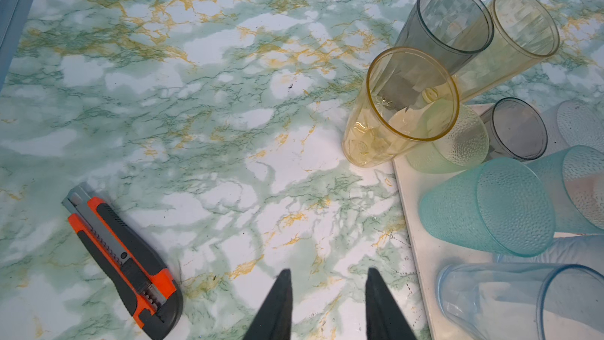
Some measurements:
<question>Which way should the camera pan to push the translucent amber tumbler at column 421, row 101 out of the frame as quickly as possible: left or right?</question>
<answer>left</answer>
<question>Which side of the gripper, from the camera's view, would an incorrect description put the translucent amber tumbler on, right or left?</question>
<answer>left</answer>
